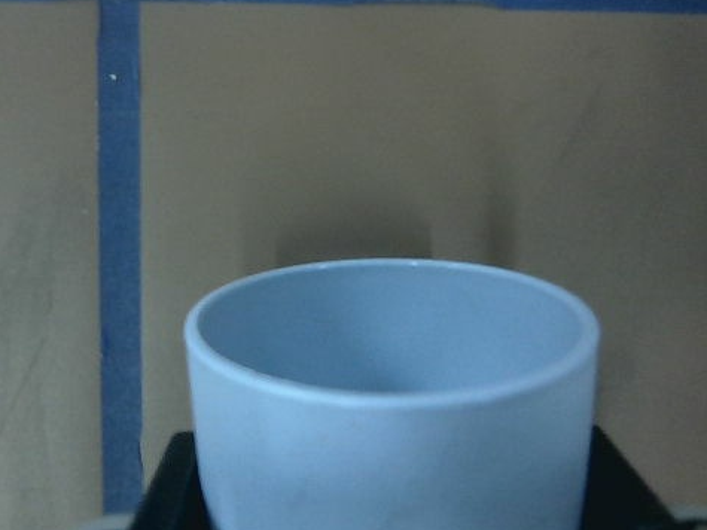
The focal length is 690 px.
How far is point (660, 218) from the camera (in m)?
0.177
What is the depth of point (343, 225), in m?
0.172
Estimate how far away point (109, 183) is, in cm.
16.8
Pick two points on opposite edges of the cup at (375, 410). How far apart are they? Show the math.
Real size ≈ 7.0 cm
Endpoints: (192, 410), (591, 410)
Size in the image = 591 - 192 = 399 px
